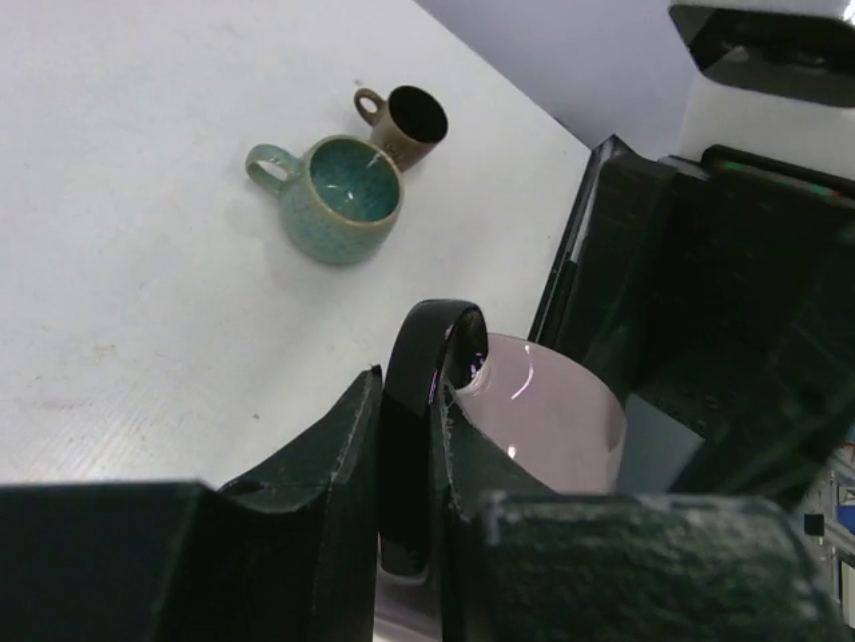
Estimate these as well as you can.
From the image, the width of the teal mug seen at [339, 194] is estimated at 0.113 metres.
